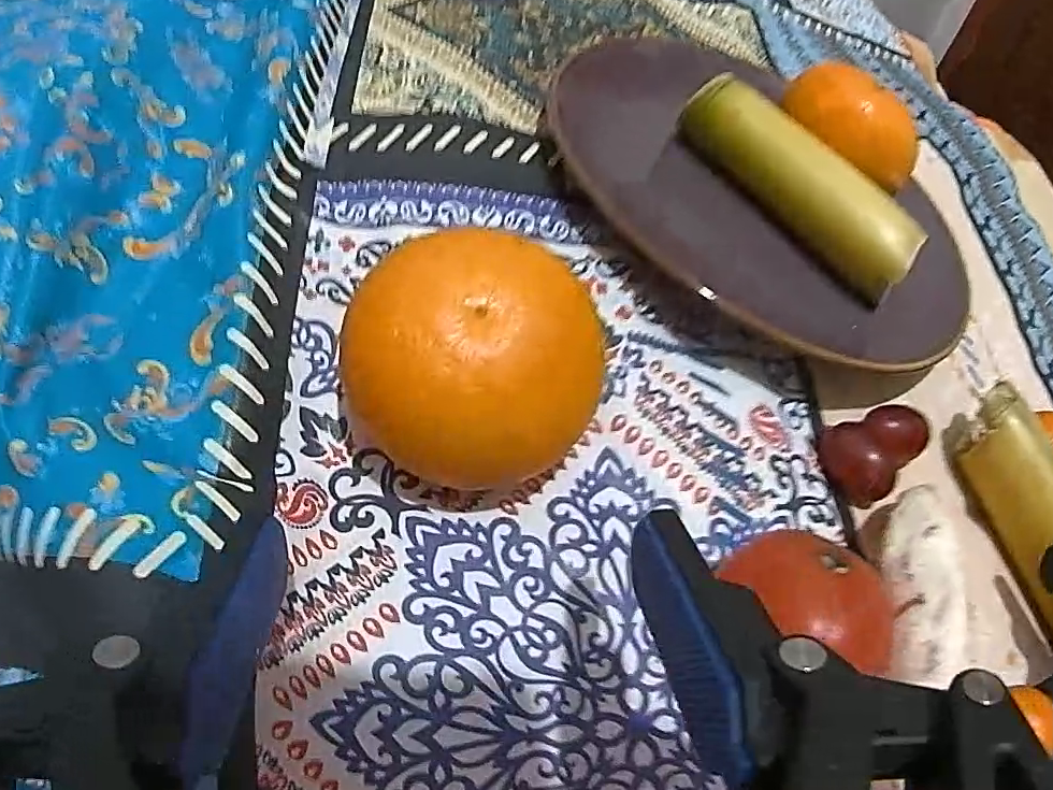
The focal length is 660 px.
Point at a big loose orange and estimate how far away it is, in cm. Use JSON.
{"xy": [473, 370], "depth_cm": 13.6}
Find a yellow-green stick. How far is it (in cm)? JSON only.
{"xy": [801, 187], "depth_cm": 21.5}
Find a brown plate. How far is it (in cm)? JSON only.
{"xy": [634, 166], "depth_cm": 22.8}
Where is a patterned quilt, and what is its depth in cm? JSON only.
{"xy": [11, 219], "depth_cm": 15.7}
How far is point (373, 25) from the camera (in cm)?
26.9
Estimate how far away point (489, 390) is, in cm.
13.7
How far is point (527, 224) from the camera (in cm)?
21.1
